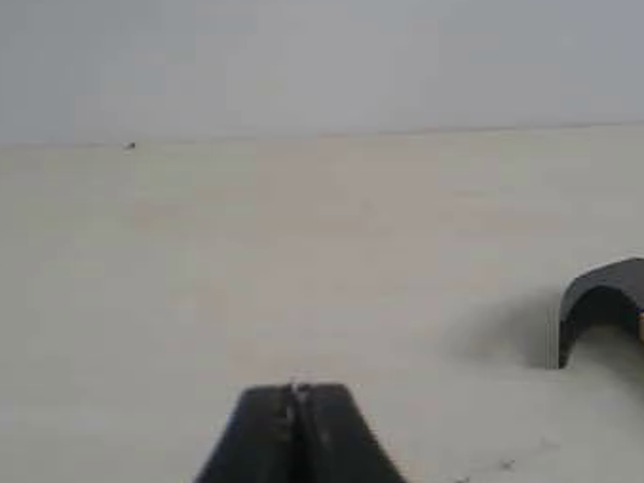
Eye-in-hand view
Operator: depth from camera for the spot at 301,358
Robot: Roughly 47.1 cm
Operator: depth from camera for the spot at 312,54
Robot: Roughly 67.4 cm
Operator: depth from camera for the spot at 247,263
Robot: Roughly 55.5 cm
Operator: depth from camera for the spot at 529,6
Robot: Roughly 64.6 cm
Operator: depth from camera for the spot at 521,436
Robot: Roughly 41.2 cm
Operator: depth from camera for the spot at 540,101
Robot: Roughly 68.2 cm
